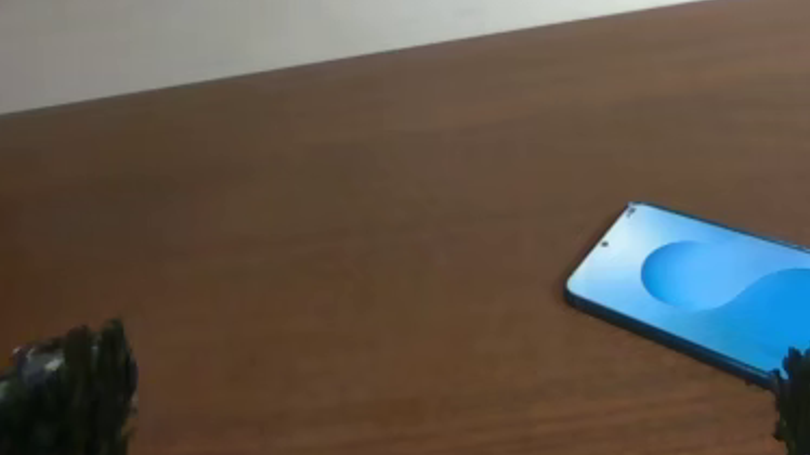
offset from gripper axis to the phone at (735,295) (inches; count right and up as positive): [+4.6, -5.1]
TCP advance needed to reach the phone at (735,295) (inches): 7.0
